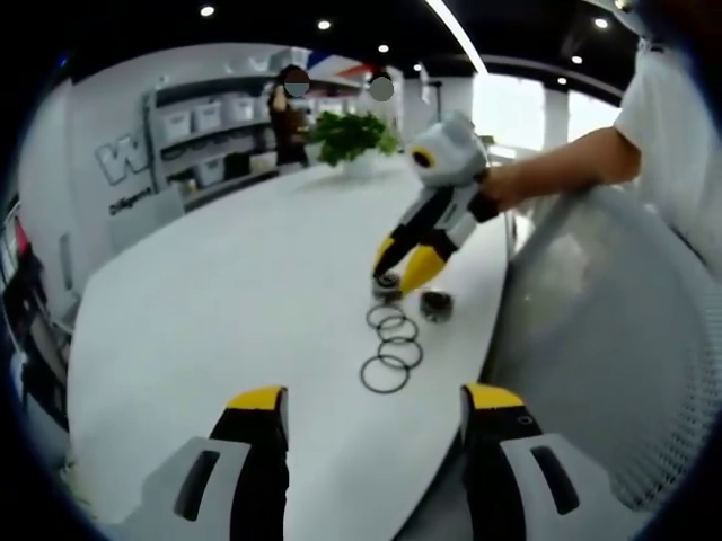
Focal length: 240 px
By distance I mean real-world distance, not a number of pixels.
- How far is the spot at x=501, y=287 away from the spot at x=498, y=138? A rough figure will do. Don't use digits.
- Four hundred ninety-nine centimetres.
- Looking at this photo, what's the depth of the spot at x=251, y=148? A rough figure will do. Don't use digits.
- Two hundred thirty-one centimetres.
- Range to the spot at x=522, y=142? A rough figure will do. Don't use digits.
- Three hundred forty-four centimetres.
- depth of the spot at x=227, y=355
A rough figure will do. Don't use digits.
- Twenty-three centimetres.
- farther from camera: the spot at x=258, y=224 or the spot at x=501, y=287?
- The spot at x=258, y=224.
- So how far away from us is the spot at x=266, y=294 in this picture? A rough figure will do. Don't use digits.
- Thirty-two centimetres.
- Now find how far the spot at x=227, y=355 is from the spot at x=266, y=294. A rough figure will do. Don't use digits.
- Eleven centimetres.
